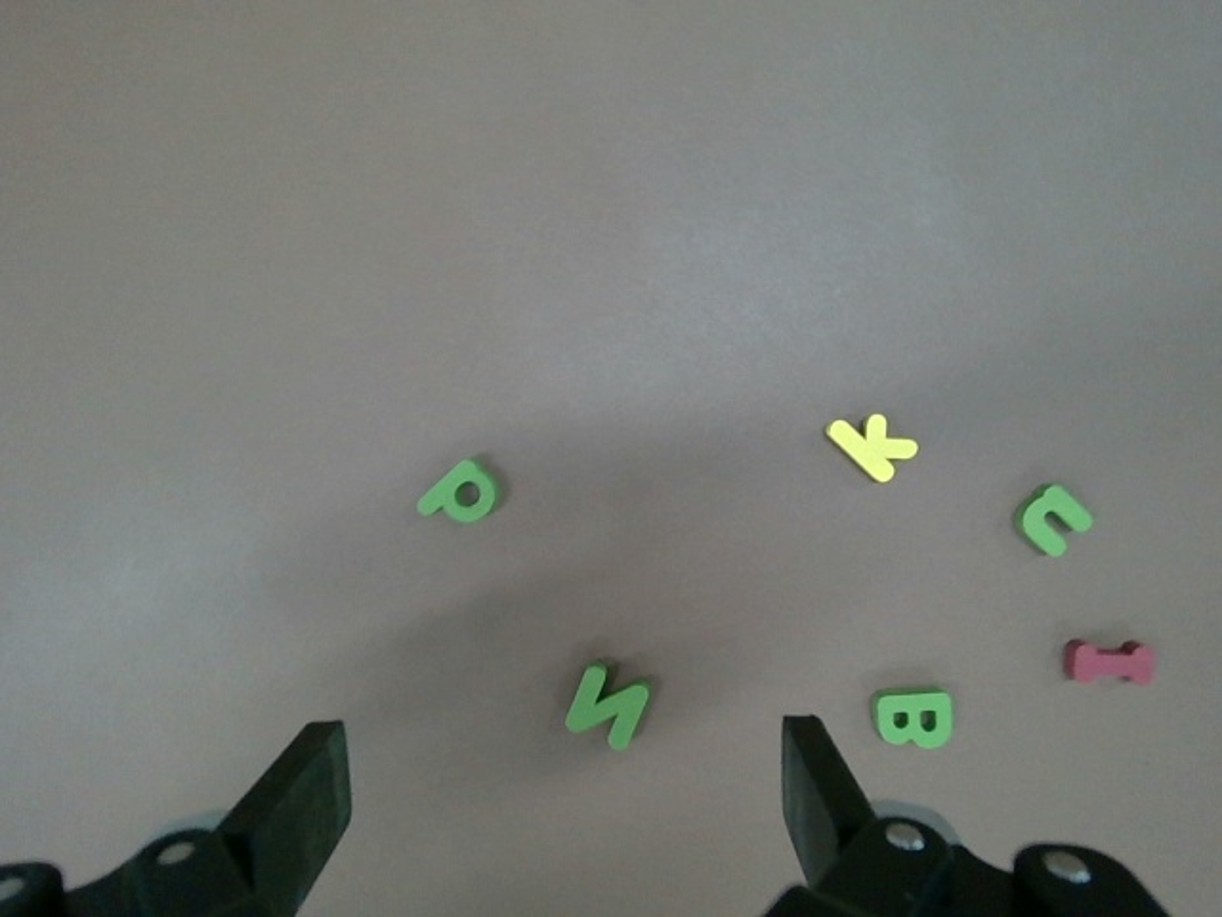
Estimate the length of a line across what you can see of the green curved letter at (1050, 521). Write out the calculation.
True size ≈ 2.5 cm
Edges: (1030, 542), (1073, 498)
Size in pixels = √((1073 - 1030)² + (542 - 498)²) = 62 px
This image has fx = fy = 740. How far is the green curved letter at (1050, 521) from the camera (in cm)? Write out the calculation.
Depth = focal length × true size / size in pixels = 740 × 2.5 / 62 = 29.8 cm
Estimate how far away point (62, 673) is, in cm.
34.3
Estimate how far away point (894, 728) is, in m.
0.317
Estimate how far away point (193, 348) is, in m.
0.325
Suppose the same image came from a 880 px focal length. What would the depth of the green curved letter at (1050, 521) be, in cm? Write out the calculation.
Depth = focal length × true size / size in pixels = 880 × 2.5 / 62 = 35.5 cm
